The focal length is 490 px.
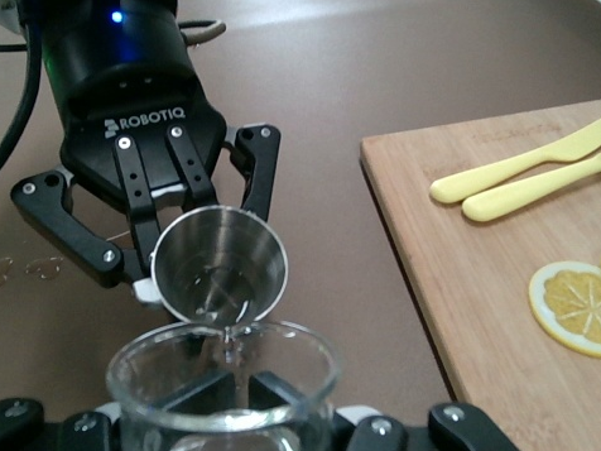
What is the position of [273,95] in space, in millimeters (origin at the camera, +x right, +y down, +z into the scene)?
(-28, -131, 484)

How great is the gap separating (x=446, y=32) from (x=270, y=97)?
0.223 metres

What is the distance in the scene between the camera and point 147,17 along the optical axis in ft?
0.665

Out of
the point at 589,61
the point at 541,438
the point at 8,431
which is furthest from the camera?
the point at 589,61

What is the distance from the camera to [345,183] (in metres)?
0.384

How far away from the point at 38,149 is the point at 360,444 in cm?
45.6

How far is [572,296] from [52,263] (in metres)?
0.339

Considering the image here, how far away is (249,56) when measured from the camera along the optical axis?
0.548 metres

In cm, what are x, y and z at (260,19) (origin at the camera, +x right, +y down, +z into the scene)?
(-5.2, -26.6, 61.5)

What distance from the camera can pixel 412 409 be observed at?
259 millimetres

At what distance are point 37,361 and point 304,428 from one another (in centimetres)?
24.9

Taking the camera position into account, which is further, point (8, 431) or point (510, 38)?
point (510, 38)

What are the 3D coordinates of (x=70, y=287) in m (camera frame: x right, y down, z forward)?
(-0.161, 0.043, 0.335)

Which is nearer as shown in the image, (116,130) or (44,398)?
(116,130)

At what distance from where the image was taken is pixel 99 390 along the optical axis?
279mm

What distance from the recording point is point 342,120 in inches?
17.46

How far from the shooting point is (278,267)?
0.172m

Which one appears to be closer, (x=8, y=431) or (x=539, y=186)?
(x=8, y=431)

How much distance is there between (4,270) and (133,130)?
215mm

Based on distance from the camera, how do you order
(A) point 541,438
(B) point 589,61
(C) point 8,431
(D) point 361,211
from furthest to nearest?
(B) point 589,61, (D) point 361,211, (A) point 541,438, (C) point 8,431

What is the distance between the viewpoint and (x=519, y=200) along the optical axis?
319 millimetres

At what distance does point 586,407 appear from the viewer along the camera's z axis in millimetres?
235

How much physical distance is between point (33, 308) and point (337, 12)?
0.489m
